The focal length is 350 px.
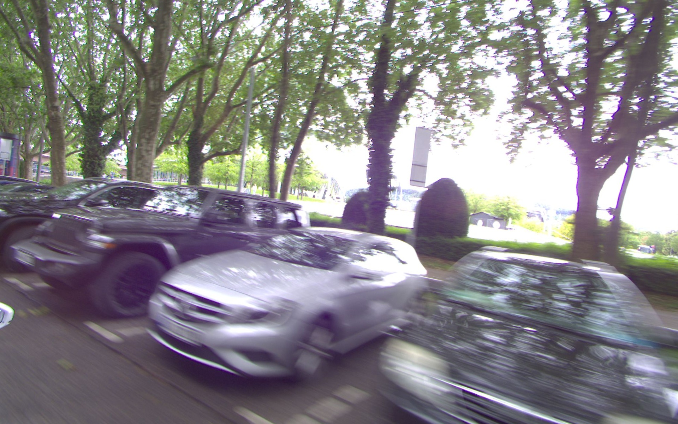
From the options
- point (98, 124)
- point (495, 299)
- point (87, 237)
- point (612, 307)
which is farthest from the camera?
point (98, 124)

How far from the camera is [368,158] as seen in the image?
50.3 feet

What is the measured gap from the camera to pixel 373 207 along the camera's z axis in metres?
15.1

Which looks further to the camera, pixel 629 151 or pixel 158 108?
pixel 158 108

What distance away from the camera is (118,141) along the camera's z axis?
30890 mm

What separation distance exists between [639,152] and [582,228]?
7135 millimetres

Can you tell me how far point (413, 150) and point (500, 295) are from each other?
14.0 feet

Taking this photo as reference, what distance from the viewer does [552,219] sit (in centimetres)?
5066

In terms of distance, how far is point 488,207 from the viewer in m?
69.3

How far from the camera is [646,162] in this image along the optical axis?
533 cm

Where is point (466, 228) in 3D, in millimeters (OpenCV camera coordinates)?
(5665, 320, 15651)

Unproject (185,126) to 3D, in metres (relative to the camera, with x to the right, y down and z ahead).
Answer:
(-13.29, -7.86, 29.96)

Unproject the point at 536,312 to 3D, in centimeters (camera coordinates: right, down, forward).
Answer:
(252, 113, 448)

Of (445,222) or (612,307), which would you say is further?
(445,222)

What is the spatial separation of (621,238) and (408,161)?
3776 mm

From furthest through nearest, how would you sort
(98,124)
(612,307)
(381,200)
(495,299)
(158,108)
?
(98,124)
(381,200)
(158,108)
(495,299)
(612,307)

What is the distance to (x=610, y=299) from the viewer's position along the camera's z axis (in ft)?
11.1

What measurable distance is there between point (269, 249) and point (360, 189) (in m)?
11.4

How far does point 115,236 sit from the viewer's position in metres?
4.03

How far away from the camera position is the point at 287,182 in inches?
727

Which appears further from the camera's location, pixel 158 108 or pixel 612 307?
pixel 158 108

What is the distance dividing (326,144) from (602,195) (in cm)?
1736

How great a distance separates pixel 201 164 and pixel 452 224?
15.8 meters
